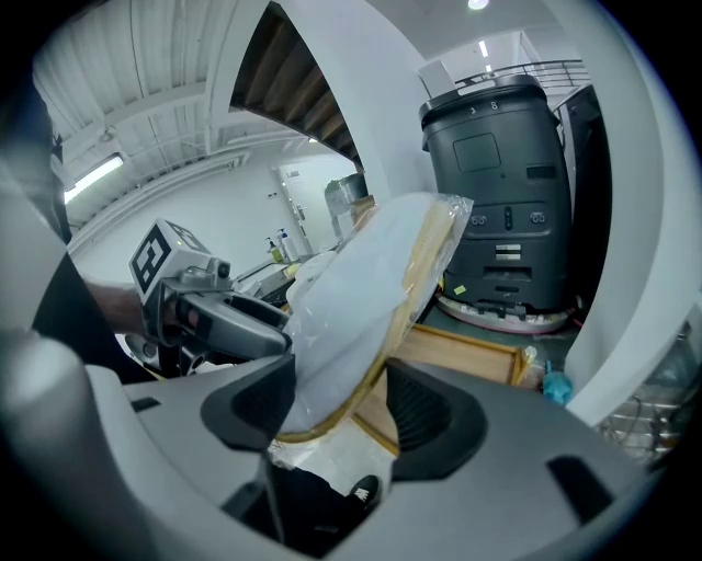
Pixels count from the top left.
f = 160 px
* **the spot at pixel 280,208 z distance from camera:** 249.7cm
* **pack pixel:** 361,295
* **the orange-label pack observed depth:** no orange-label pack visible
